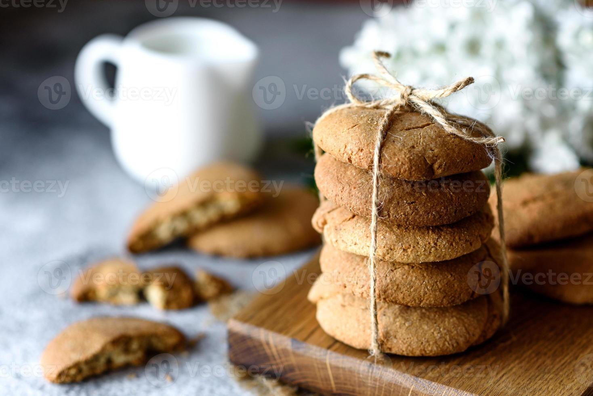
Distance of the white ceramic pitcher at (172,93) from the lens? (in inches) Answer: 20.9
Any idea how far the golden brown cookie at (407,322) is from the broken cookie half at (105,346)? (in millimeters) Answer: 123
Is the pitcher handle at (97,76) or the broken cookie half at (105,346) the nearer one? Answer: broken cookie half
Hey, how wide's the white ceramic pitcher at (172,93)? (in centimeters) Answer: 10.0
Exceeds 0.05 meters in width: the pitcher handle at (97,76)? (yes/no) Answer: no
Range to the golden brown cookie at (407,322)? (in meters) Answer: 0.380
